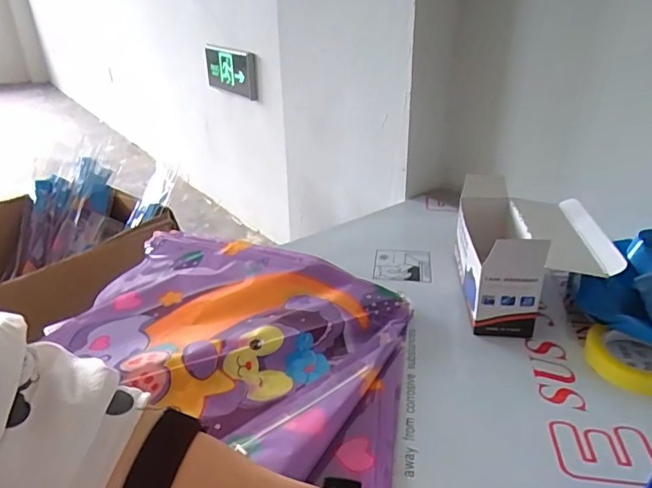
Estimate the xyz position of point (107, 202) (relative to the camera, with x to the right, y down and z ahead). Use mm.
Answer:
(-580, -111, 1315)

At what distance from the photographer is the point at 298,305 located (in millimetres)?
683

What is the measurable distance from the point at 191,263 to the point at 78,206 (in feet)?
2.09

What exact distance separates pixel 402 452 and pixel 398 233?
451 millimetres

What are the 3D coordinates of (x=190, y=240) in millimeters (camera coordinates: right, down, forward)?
(-258, -7, 938)

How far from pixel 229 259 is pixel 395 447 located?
42.8 centimetres

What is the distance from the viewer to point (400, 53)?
1.03 meters

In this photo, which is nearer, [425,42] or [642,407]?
[642,407]

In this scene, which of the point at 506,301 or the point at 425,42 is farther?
the point at 425,42

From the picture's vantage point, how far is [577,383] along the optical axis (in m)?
0.57

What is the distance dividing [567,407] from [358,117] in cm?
93.7

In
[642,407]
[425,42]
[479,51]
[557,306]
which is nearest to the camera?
[642,407]

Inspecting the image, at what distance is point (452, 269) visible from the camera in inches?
30.44

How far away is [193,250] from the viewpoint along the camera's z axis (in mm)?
898

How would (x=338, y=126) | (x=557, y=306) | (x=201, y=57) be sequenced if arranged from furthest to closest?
(x=201, y=57) > (x=338, y=126) > (x=557, y=306)

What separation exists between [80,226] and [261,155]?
65.7 centimetres

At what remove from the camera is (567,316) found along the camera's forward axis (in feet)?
2.25

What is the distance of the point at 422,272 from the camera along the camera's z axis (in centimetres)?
78.8

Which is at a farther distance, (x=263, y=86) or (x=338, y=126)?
(x=263, y=86)

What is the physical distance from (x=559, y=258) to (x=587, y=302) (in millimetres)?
166

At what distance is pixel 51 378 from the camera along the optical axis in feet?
0.78

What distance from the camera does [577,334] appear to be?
0.65m

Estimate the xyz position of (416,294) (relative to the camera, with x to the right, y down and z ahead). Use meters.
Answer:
(0.135, 0.076, 0.743)
